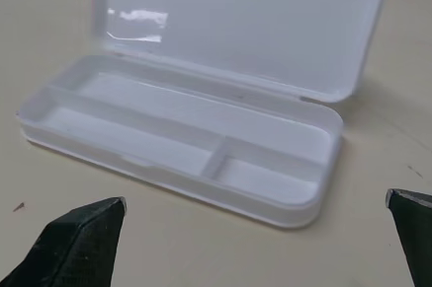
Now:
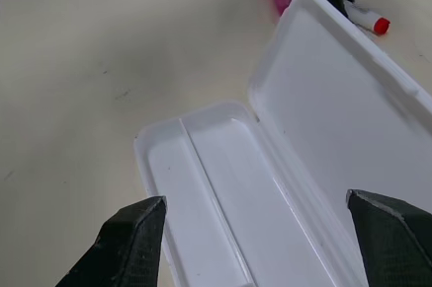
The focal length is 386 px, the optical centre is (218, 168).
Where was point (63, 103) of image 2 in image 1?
out of view
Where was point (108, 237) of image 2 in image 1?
on the gripper
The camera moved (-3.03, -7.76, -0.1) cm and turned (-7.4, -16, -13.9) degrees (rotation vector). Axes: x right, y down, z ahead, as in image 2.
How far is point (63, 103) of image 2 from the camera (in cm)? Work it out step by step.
In image 1: out of view, so can't triangulate
Depth by eye ~ 32.1 cm
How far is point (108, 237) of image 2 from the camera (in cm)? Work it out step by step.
In image 1: it moves with the camera, so can't triangulate
Depth by eye ~ 7.5 cm
